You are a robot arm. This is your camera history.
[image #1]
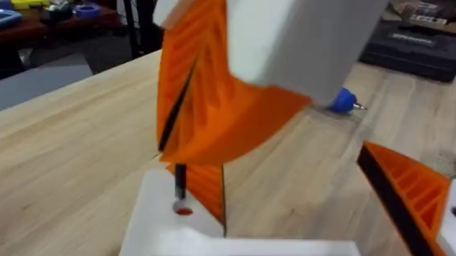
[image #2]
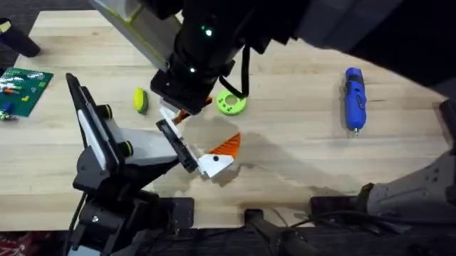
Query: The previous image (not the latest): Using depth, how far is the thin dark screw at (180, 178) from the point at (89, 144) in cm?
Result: 38.6
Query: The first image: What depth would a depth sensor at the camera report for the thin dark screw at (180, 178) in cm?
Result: 13.2
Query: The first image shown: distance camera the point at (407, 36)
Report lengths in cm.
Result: 77.8
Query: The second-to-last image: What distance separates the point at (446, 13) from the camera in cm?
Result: 106.2
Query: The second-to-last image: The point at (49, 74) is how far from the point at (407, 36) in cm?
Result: 119.5
